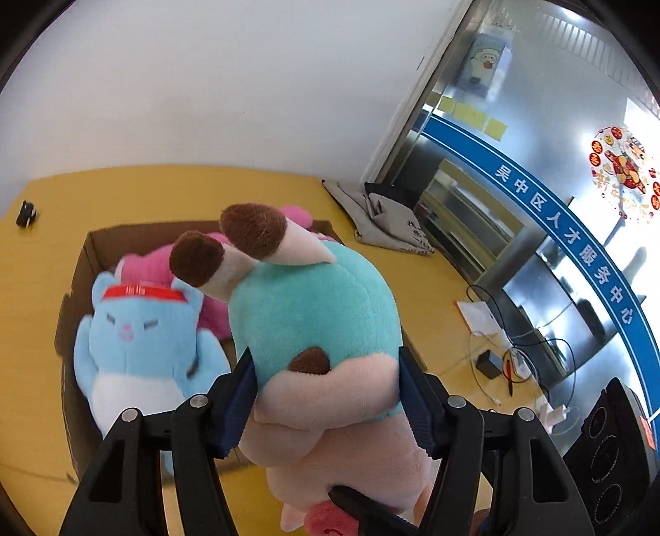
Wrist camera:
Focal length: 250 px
Give the pixel coordinates of a blue plush. Answer: (x=140, y=337)
How far is the grey cloth bag from where the picture was taken? Roughly is fine. Use a full sentence. Answer: The grey cloth bag lies at roughly 730 millimeters from the camera.
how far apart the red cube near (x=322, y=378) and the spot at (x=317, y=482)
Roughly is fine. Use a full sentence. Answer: I can't spot any red cube.
